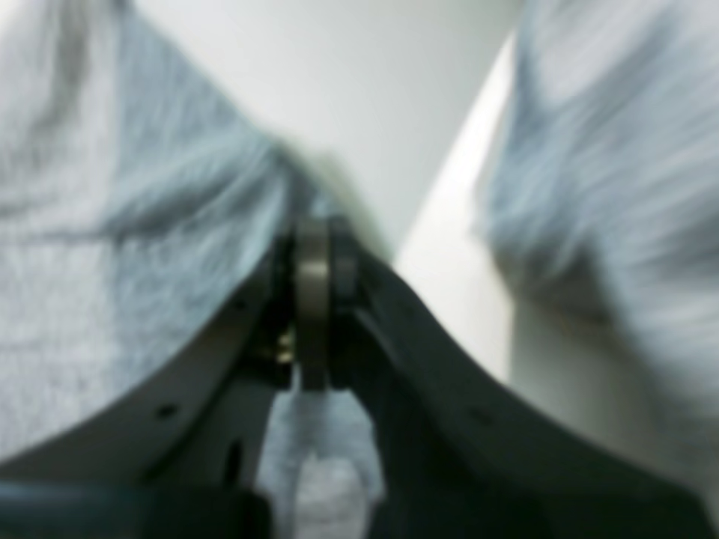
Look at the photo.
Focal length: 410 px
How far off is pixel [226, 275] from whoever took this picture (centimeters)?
17.6 cm.

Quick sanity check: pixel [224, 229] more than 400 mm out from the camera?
No.

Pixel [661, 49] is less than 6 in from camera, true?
Yes.

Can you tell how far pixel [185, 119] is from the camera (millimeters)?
189 mm.

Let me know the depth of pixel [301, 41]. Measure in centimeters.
18.2 cm.

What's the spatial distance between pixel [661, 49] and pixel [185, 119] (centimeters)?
17.8 cm.

